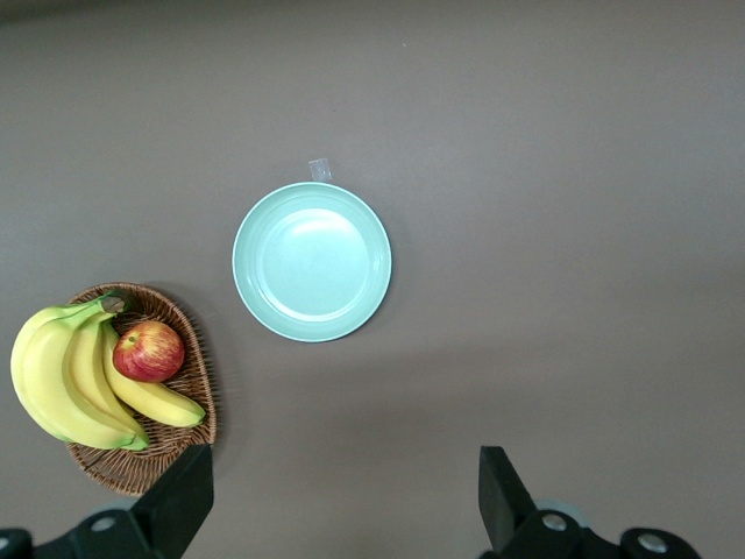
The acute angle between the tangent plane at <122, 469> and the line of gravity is 66 degrees.
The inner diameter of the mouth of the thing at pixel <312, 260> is 18.6 centimetres.
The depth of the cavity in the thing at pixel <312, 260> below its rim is 1.6 centimetres.
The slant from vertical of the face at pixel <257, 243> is 67 degrees.
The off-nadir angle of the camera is 5 degrees.
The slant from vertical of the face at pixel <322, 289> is 88 degrees.
